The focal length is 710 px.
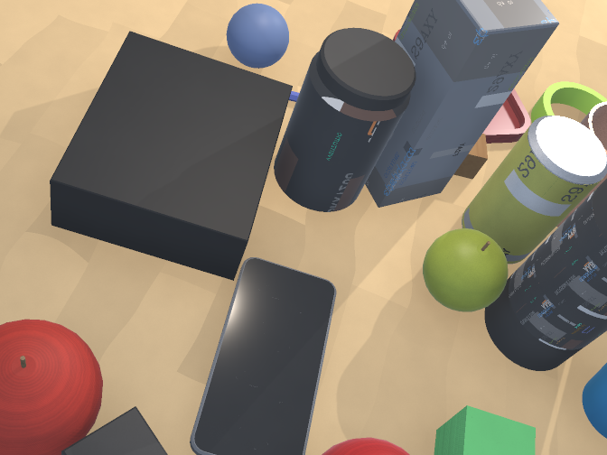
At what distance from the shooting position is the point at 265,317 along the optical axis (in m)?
0.51

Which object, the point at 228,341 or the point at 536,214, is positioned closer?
the point at 228,341

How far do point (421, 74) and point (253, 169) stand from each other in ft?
0.46

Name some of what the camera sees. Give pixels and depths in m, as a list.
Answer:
- box [172, 156]: 0.511 m
- can [537, 185]: 0.529 m
- phone [266, 364]: 0.492 m

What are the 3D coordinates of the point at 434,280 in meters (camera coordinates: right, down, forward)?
(0.099, 0.040, 0.539)

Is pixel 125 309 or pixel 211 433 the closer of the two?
pixel 211 433

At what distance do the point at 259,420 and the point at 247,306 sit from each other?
0.274 feet

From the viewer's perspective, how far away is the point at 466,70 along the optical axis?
1.585 ft

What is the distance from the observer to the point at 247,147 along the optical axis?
534mm

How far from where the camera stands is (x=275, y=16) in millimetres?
627

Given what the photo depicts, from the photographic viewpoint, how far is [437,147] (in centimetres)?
56.0

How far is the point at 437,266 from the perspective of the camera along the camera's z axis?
536 millimetres

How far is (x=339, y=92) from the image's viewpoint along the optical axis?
1.593 ft

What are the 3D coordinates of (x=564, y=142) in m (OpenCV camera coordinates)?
(0.195, -0.063, 0.530)

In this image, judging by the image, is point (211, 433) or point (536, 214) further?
point (536, 214)

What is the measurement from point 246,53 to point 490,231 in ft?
0.86

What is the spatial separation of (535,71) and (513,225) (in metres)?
0.28

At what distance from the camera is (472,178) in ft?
2.16
